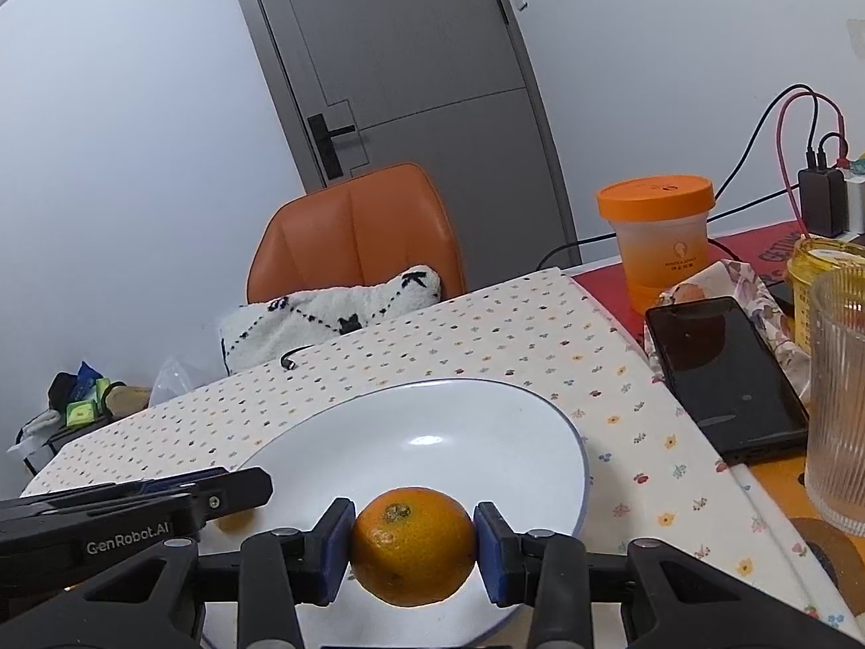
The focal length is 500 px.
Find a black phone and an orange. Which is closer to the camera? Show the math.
Black phone: at (724, 374), depth ≈ 25.8 cm
Orange: at (411, 538), depth ≈ 12.0 cm
Depths: 12.0 < 25.8
Closer to the camera: orange
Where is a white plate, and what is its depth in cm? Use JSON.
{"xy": [474, 440], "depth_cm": 28.0}
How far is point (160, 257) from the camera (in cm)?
164.0
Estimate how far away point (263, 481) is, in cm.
22.4
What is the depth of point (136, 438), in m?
0.509
